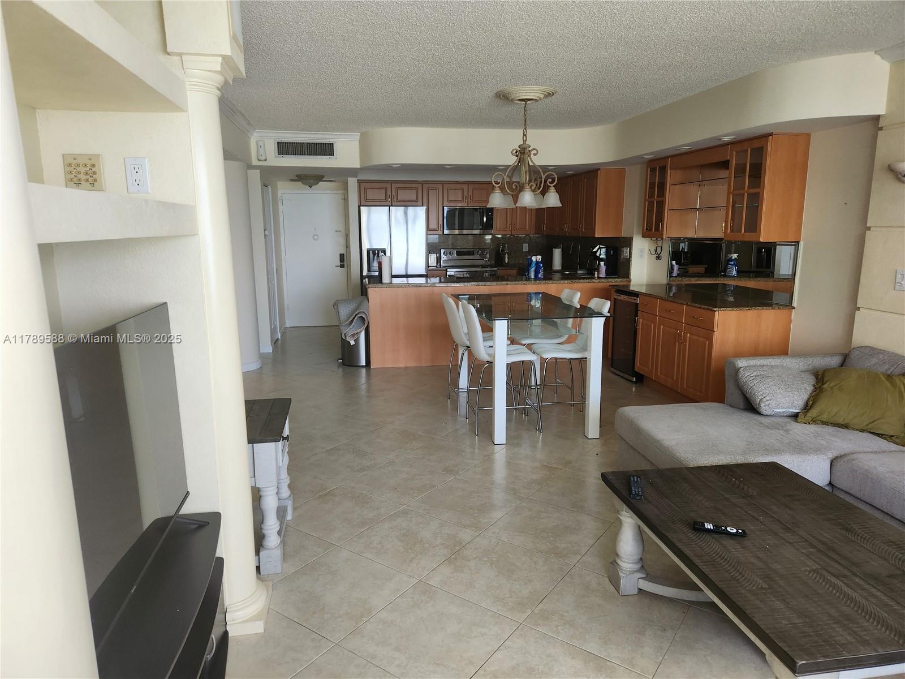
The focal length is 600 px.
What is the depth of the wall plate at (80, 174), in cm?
194.0
